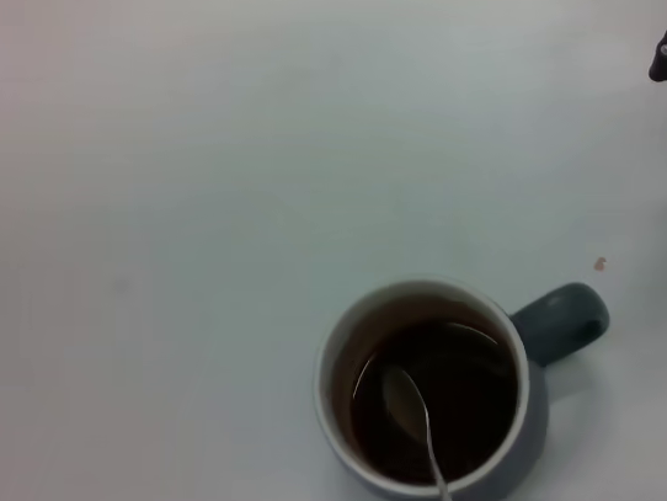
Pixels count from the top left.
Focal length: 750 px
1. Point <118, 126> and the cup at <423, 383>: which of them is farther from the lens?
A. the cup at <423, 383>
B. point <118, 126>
B. point <118, 126>
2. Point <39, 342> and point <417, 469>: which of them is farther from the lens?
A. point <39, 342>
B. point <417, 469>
A. point <39, 342>
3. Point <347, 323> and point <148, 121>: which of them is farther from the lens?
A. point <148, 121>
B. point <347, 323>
A. point <148, 121>
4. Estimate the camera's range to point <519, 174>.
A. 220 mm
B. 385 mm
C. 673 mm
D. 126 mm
B. 385 mm
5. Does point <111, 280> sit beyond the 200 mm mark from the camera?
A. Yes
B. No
A. Yes
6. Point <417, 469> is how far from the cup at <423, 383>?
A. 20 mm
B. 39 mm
B. 39 mm
